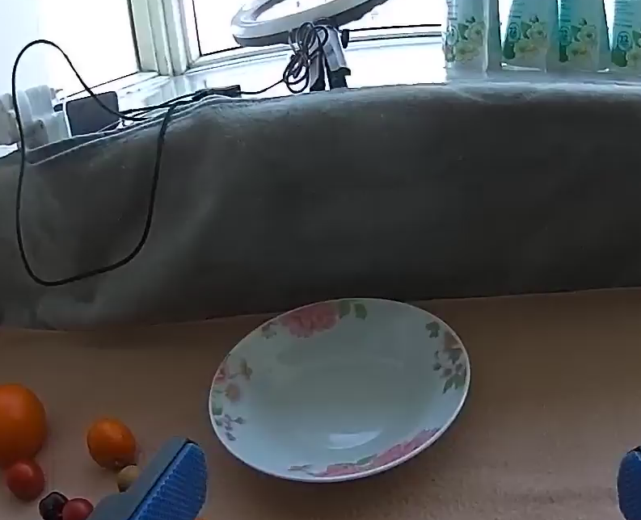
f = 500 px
<question>Camera distance of the point at (368, 354)? Round it. Write numbers in words.</question>
<answer>fifteen inches</answer>
<question>Give me the range from the camera to the point at (566, 379). Round it. Write numbers in words.</question>
<answer>thirteen inches</answer>
<question>Depth of the point at (62, 174) from the viewer? Round it. Write numbers in words.</question>
<answer>fifteen inches</answer>
<question>Work out how far the point at (173, 202) is from the camera's viewpoint. Round it. Write numbers in words.</question>
<answer>sixteen inches</answer>
